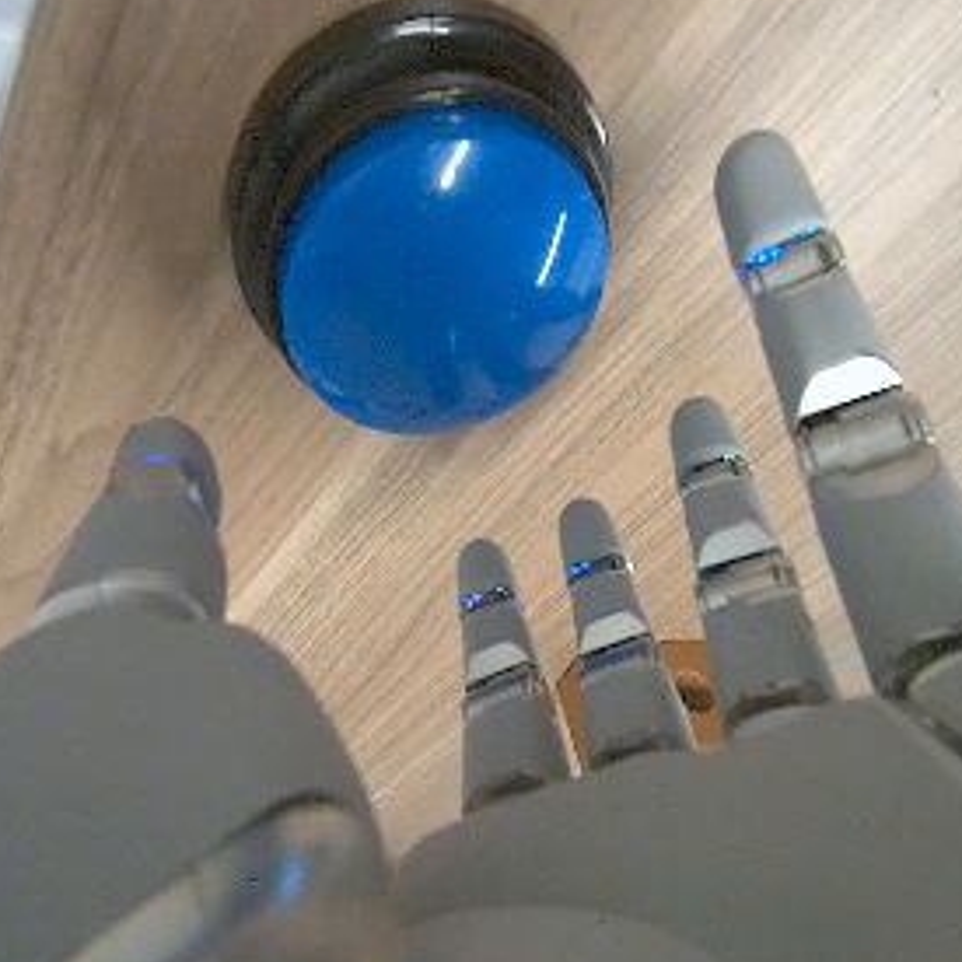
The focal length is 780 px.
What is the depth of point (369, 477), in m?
0.249
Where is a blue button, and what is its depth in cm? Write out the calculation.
Location: (446, 236)
Endpoints: (289, 345), (592, 193)
Apparent size = √((592 - 289)² + (345 - 193)²) = 339 px
Real size ≈ 6.7 cm
Depth = focal length · real size / apparent size = 780 · 6.7 / 339 = 15.4 cm
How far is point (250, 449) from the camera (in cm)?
23.0
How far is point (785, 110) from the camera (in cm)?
18.4
